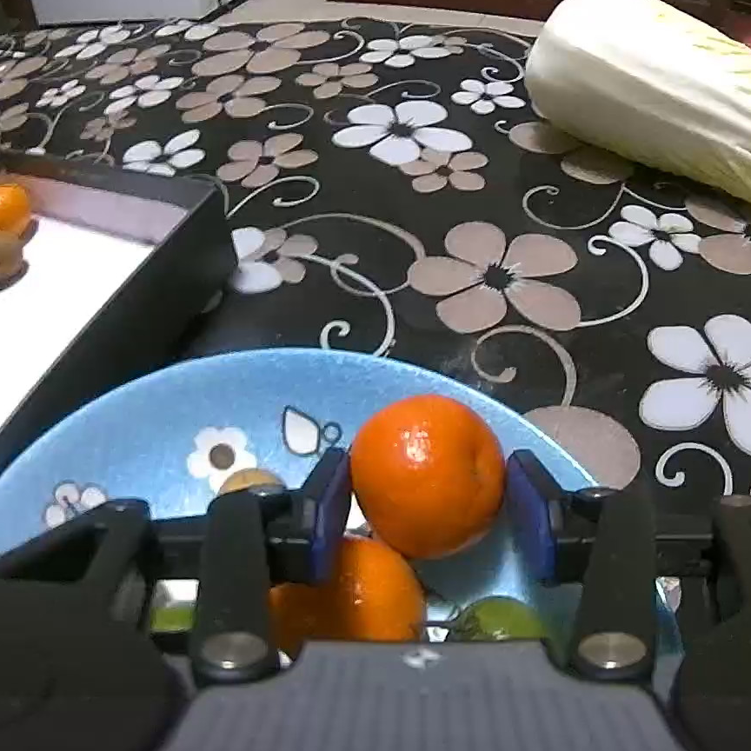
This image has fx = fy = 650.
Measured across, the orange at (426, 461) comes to three centimetres.
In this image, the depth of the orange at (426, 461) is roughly thirteen centimetres.
